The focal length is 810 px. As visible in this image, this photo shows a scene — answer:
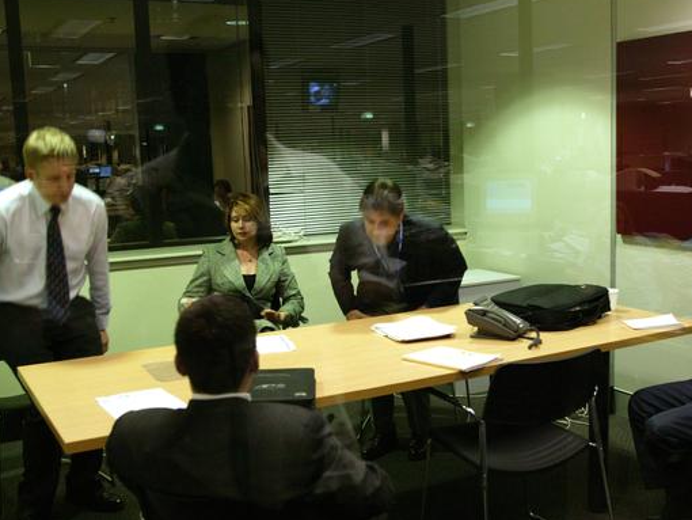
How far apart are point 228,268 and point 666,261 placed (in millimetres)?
2247

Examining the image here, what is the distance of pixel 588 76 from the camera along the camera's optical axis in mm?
4520

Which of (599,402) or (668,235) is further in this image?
(668,235)

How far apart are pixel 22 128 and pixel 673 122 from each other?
3.35 metres

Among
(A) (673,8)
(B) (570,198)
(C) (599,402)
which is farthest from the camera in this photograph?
(B) (570,198)

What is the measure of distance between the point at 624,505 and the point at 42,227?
270 centimetres

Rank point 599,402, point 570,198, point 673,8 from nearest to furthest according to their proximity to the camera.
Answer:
point 599,402 < point 673,8 < point 570,198

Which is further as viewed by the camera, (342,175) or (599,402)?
(342,175)

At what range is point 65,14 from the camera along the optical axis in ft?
14.5

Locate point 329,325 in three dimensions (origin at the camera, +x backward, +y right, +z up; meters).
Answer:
(-3.69, -0.08, -0.30)

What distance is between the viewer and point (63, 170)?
11.0ft

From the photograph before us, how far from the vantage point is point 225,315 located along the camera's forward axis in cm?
180

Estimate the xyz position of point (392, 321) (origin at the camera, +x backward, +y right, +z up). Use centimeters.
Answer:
(-372, 21, -28)

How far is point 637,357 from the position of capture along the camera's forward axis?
14.5ft

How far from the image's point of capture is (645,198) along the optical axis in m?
4.27

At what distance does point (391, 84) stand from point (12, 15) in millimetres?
2301

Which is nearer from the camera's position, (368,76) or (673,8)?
(673,8)

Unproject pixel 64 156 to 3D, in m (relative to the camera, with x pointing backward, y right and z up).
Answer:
(-3.35, -1.16, 0.42)

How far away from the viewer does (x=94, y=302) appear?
3574 millimetres

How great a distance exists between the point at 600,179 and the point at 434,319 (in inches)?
58.0

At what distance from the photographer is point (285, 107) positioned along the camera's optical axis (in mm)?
5038

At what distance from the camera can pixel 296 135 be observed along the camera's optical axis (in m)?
5.09

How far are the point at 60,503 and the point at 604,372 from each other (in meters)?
2.44
